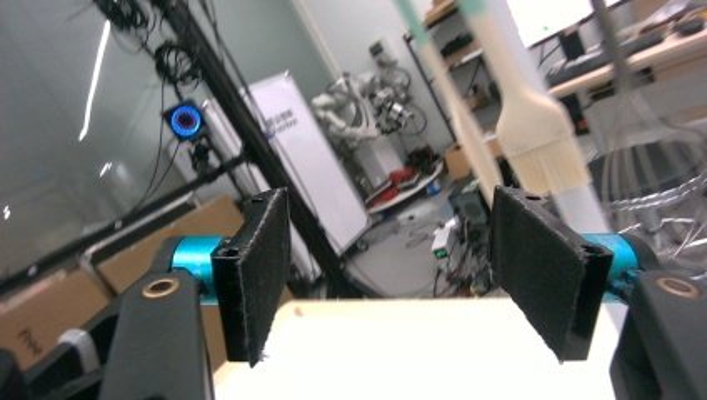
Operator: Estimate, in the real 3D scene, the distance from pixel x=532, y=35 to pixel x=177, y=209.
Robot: Around 2100mm, point to point.
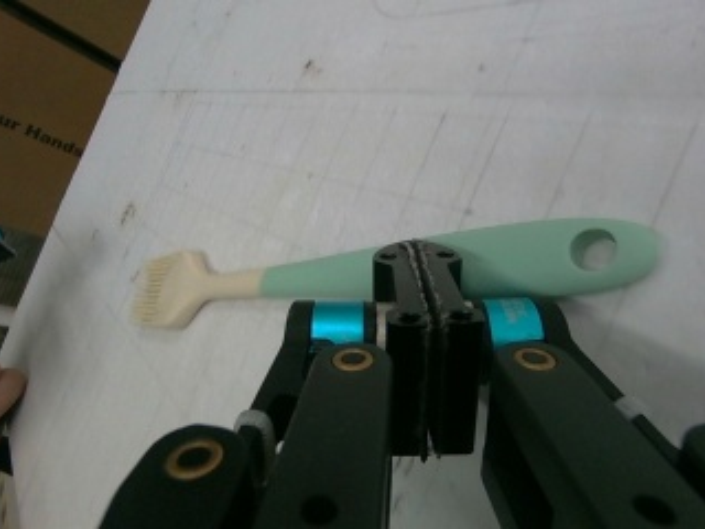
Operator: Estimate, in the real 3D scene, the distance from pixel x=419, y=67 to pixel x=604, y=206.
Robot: Around 73mm, point to point.
